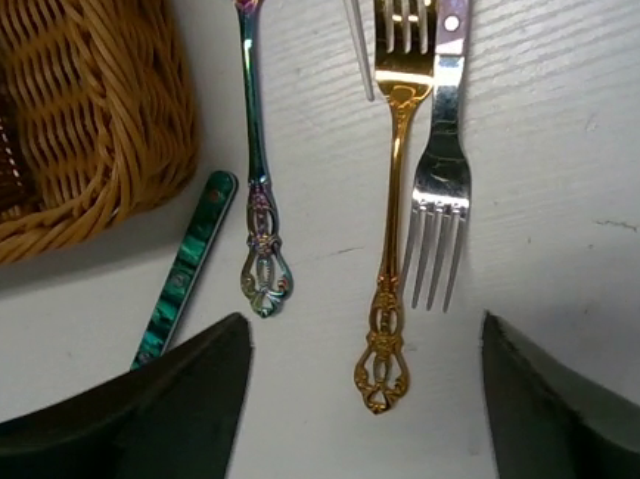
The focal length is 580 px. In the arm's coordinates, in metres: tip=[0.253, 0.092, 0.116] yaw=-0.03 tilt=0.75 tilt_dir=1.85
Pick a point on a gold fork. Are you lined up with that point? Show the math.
Gold fork: pixel (404, 53)
Going straight down, the gripper lands at: (443, 261)
Gap right in the picture ~ -0.017 m
Gap up in the picture ~ 0.087 m
Picture right, in the arm's axes = (cos(yaw), sin(yaw)) = (cos(-0.03), sin(-0.03)) = (1.000, -0.030)
Picture up, in the arm's axes = (-sin(yaw), cos(yaw)) = (0.030, 1.000)
Move = gap right * picture right + gap up * picture up = -0.017 * (1.000, -0.030) + 0.087 * (0.030, 1.000) = (-0.014, 0.088) m
Goal = tip + move = (0.253, 0.092) + (-0.014, 0.088) = (0.239, 0.180) m
Distance to move = sqrt((-0.014)**2 + 0.088**2) = 0.089 m
Lined up (within 0.02 m)? 0.089 >= 0.02, so no
